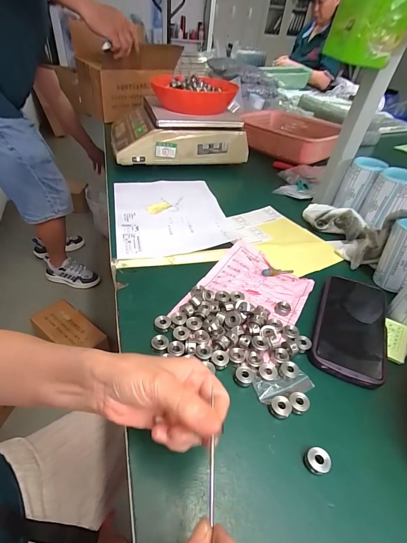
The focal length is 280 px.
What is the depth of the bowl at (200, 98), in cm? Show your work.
Edges: (150, 86), (237, 91)
Physical span ≈ 20.9 cm
Apparent span = sqrt((237 - 150)^2 + (91 - 86)^2) = 87 px
Distance from the camera = focal length * physical span / apparent span = 280 * 20.9 / 87 = 67.3 cm
